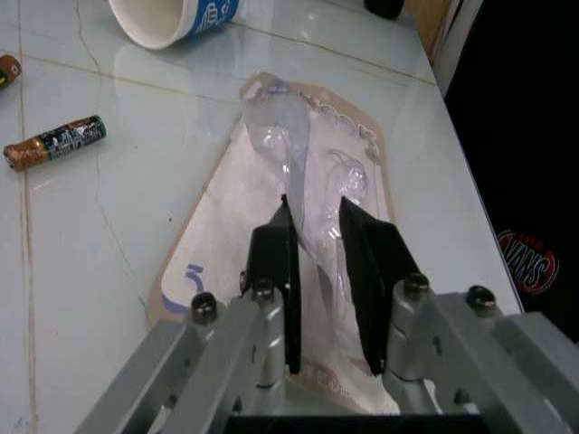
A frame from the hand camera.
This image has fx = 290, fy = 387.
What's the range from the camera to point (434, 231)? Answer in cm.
18.5
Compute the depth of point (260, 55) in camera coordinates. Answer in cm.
29.4
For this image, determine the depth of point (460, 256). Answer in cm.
17.6
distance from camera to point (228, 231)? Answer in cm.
15.0
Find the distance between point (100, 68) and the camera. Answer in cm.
21.7
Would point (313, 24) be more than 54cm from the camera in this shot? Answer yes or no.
no
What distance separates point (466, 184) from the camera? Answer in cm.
22.8
